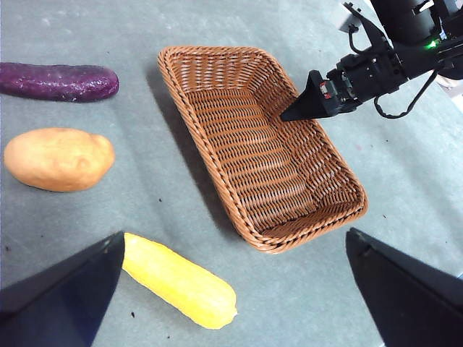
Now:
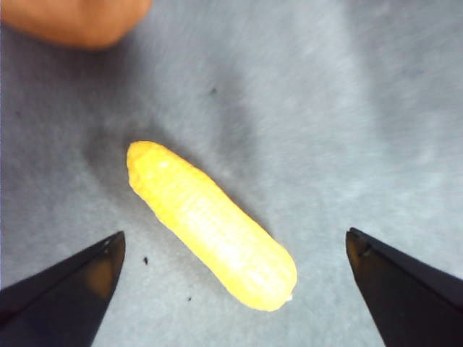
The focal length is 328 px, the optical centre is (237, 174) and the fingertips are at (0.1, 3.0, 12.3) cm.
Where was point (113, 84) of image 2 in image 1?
[97, 207]
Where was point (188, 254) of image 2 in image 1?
[161, 305]
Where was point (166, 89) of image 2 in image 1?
[130, 205]
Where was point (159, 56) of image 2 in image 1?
[122, 187]
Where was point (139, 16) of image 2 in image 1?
[109, 167]
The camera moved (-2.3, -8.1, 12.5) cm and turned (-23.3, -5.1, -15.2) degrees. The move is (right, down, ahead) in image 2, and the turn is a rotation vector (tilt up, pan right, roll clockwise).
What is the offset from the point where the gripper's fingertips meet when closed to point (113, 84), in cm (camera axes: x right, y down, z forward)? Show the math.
Same point in image 1: (97, 207)
Lens distortion: small
Corrected for the turn = (97, 207) rotated by (23.3, 5.1, 15.2) degrees = (137, 37)
Disparity in y = 37 - 84 = -47 px
Pixels from centre = 37 - 174 = -137 px
Depth = (focal length * move down - pixels from centre * move ahead) / disparity = (328 * (-8.1) - (-137) * 12.5) / (-47) = (-2656.8 - (-1712.5)) / (-47) = -944.3 / (-47) = 20.1 cm
Right of the camera = (x - centre x) * depth / focal length = (113 - 237) * 20.1 / 328 = -7.6 cm
Down from the camera = (y - centre y) * depth / focal length = (84 - 174) * 20.1 / 328 = -5.5 cm
From the fingertips = (right, down, depth) - fingertips = (-7.6, -5.5, 20.1) - (0.1, 3.0, 12.3) = (-7.7, -8.5, 7.8) cm
Between the fingers? no
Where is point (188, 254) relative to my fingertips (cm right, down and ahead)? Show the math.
Same point in image 1: (161, 305)
Lens distortion: small
Corrected for the turn = (161, 305) rotated by (23.3, 5.1, 15.2) degrees = (183, 147)
Disparity in y = 147 - 254 = -107 px
Pixels from centre = 147 - 174 = -27 px
Depth = (focal length * move down - pixels from centre * move ahead) / disparity = (328 * (-8.1) - (-27) * 12.5) / (-107) = (-2656.8 - (-337.5)) / (-107) = -2319.3 / (-107) = 21.7 cm
Right of the camera = (x - centre x) * depth / focal length = (188 - 237) * 21.7 / 328 = -3.2 cm
Down from the camera = (y - centre y) * depth / focal length = (254 - 174) * 21.7 / 328 = 5.3 cm
From the fingertips = (right, down, depth) - fingertips = (-3.2, 5.3, 21.7) - (0.1, 3.0, 12.3) = (-3.3, 2.3, 9.4) cm
Between the fingers? no
